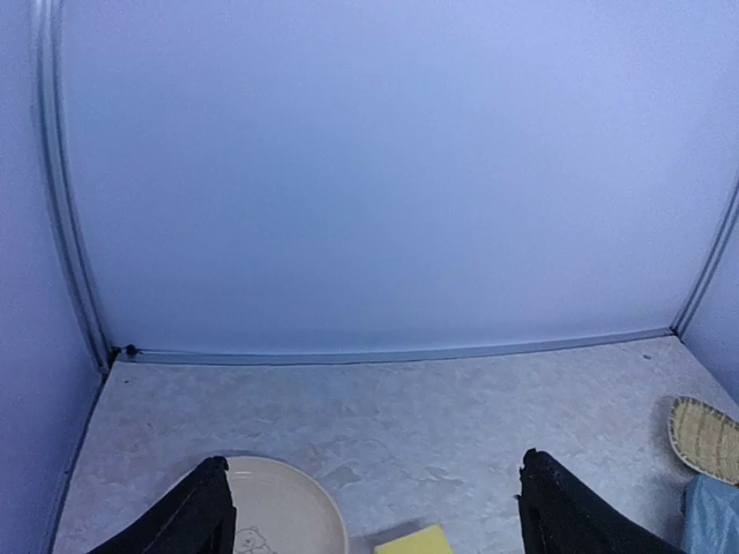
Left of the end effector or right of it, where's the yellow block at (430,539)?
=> right
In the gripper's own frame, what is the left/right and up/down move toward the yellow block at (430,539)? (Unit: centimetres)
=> right 5.8 centimetres / down 29.5 centimetres
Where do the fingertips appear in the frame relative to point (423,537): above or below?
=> above
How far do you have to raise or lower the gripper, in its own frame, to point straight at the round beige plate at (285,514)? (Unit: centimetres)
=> down 29.6 centimetres
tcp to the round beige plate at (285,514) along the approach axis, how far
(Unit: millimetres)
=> 162 millimetres
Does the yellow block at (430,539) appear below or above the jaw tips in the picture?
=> below
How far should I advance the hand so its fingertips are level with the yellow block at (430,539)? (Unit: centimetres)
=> 13.2 centimetres
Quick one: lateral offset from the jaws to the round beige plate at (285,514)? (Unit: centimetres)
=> left 8.9 centimetres
